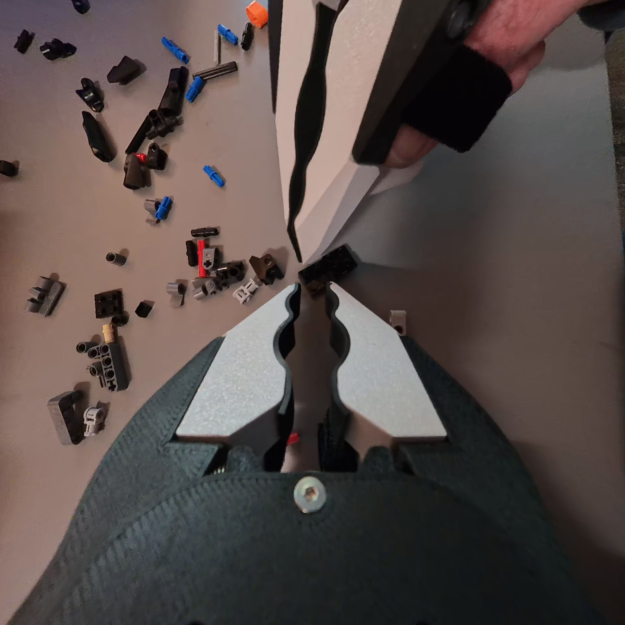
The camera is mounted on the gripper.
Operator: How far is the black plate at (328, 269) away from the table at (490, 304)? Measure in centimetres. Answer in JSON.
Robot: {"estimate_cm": 9.4}
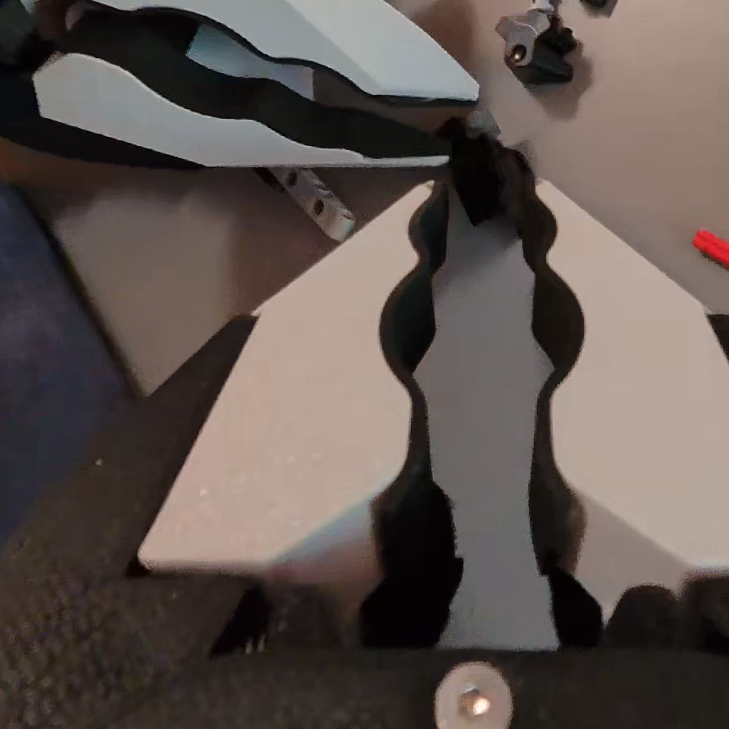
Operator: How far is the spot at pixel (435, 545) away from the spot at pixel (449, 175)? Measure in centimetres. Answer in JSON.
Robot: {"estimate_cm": 10.4}
